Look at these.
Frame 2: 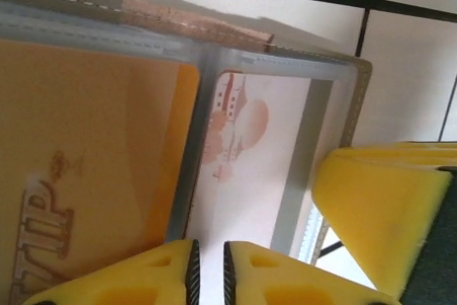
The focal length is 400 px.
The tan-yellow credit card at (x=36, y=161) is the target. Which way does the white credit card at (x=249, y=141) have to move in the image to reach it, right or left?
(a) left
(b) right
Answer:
a
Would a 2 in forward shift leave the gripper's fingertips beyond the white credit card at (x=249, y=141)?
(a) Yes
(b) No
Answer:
a
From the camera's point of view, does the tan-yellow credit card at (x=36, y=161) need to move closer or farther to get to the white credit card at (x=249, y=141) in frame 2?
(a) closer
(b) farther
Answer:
b
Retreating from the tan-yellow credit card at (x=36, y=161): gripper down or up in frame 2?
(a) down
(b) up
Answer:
a
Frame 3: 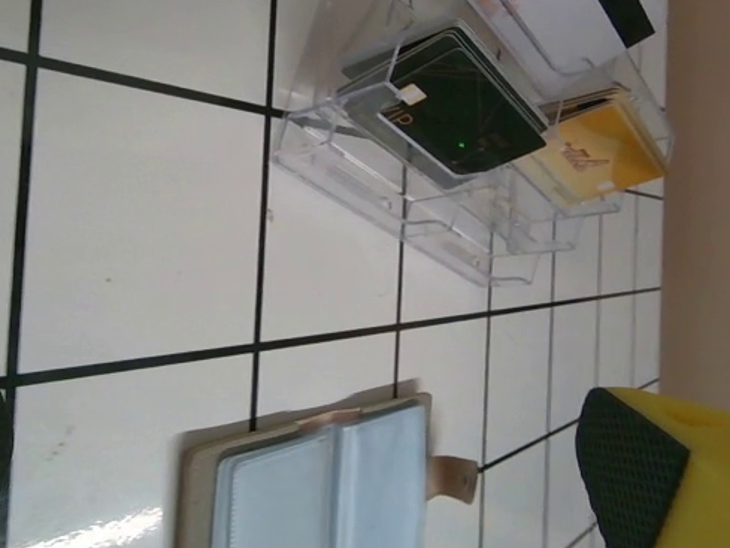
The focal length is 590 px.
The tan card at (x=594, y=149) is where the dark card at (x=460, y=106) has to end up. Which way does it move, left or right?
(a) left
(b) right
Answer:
b
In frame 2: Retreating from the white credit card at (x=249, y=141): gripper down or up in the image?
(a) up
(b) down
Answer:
b
